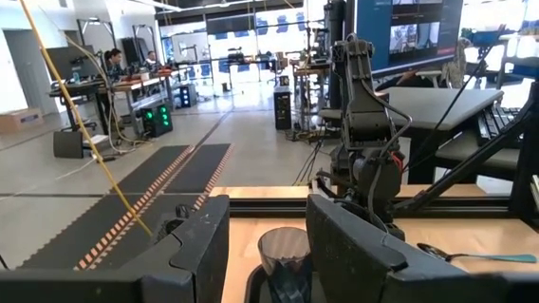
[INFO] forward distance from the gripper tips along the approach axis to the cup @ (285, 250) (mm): 325
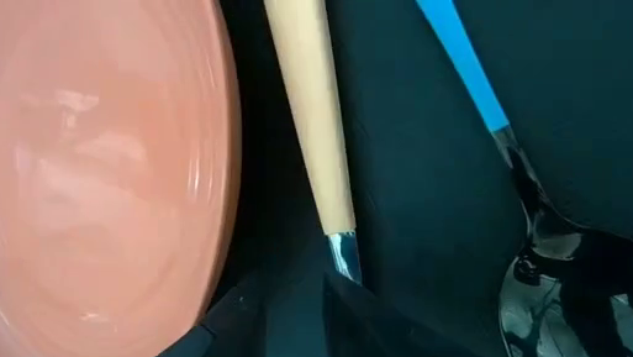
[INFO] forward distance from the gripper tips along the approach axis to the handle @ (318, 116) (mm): 31
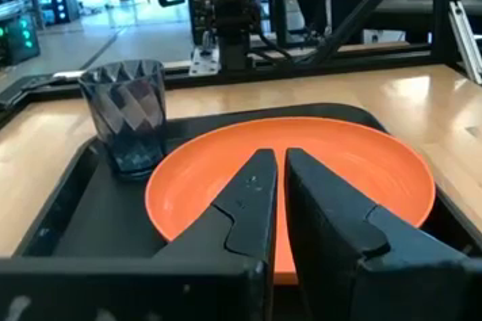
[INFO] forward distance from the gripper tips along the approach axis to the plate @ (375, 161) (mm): 291
